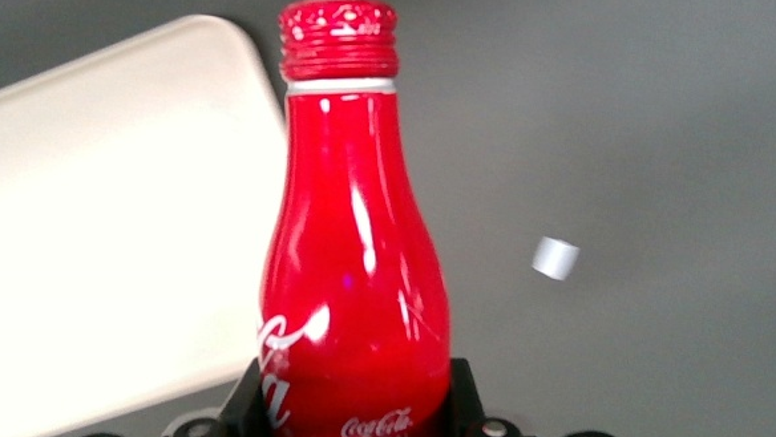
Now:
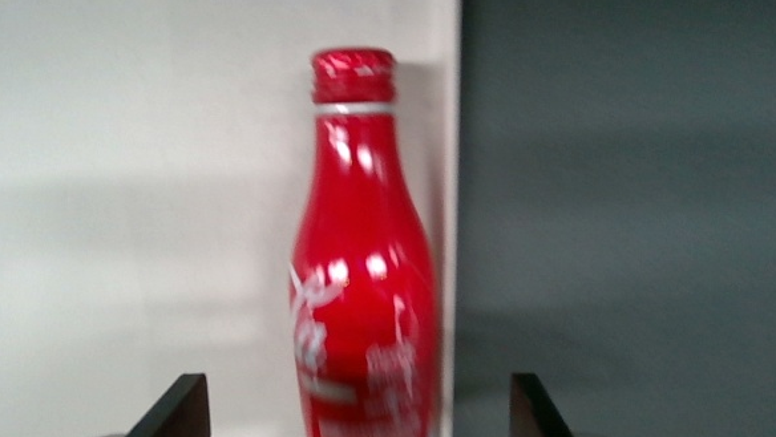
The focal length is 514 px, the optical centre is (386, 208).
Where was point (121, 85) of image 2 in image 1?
[110, 152]
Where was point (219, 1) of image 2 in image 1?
[142, 92]
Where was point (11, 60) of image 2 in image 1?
[52, 159]
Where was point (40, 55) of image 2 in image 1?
[65, 151]
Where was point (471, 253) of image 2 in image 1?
hidden
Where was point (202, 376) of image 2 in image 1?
on the gripper
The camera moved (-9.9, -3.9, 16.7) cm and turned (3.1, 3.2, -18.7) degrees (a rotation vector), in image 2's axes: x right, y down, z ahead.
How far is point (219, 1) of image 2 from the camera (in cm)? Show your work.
In image 1: (142, 92)
Lens distortion: small
Without the rotation = (142, 92) rotated by (-3.1, -3.2, 18.7) degrees = (157, 41)
Disparity in x = 157 − 219 = -62 px
Pixels from centre = 157 − 386 = -229 px
Depth = (focal length × move right − pixels from centre × move ahead) ÷ disparity = (514 × (-9.9) − (-229) × 16.7) ÷ (-62) = (-5088.6 − (-3824.3)) ÷ (-62) = -1264.3 ÷ (-62) = 20.4 cm
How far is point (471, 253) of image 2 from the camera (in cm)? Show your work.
In image 1: hidden, so can't triangulate
Estimated depth ≈ 21.5 cm
